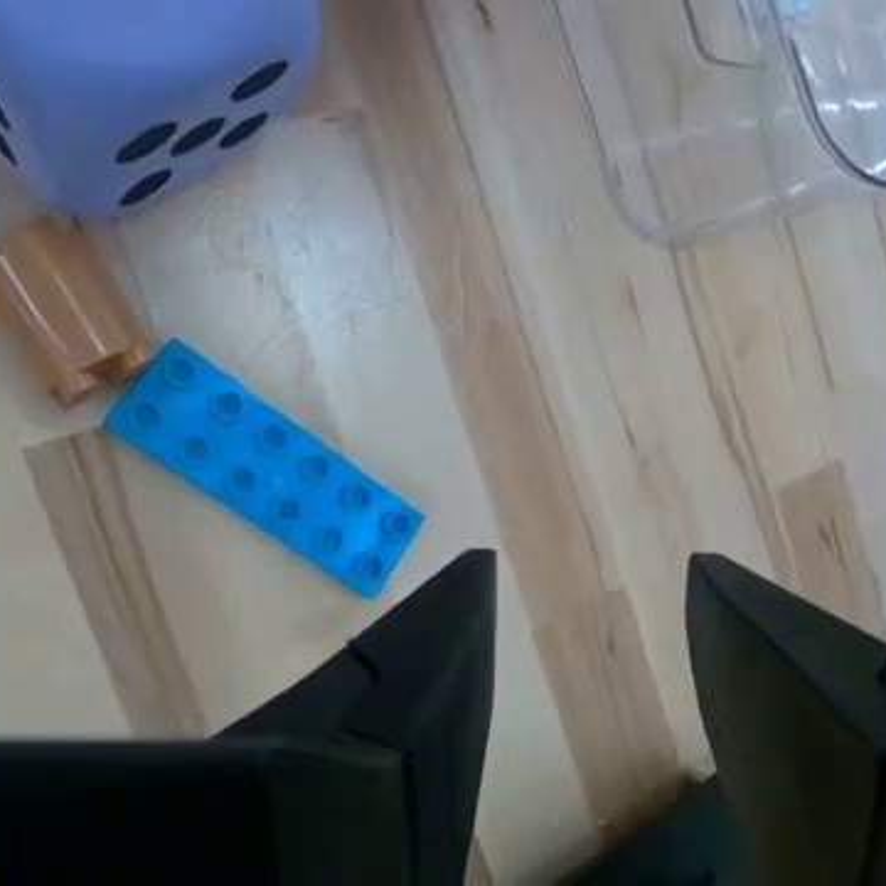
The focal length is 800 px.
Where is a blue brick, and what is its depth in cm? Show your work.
Location: (188, 414)
Edges: (139, 382), (403, 554)
Size in pixels = sqrt((403 - 139)^2 + (554 - 382)^2) = 315 px
Actual size ≈ 9.4 cm
Distance from the camera = focal length * actual size / size in pixels = 800 * 9.4 / 315 = 23.9 cm
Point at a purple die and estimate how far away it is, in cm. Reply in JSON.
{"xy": [116, 89], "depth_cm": 16.9}
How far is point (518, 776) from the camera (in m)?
0.289
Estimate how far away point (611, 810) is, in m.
0.306
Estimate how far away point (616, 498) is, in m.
0.315
